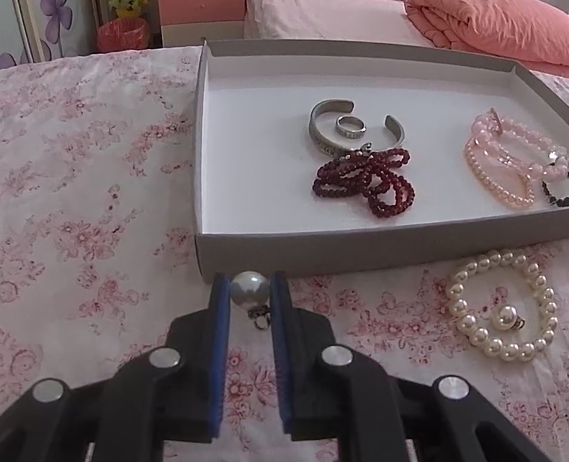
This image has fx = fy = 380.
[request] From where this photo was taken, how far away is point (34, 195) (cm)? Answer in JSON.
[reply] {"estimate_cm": 20.2}
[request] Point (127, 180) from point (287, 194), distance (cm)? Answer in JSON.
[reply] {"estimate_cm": 9.7}
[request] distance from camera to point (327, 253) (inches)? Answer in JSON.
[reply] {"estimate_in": 6.5}
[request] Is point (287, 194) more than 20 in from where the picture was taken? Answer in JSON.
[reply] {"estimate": false}
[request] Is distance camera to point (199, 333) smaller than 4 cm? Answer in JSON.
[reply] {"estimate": false}
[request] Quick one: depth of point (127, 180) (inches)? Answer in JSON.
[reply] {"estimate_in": 8.5}
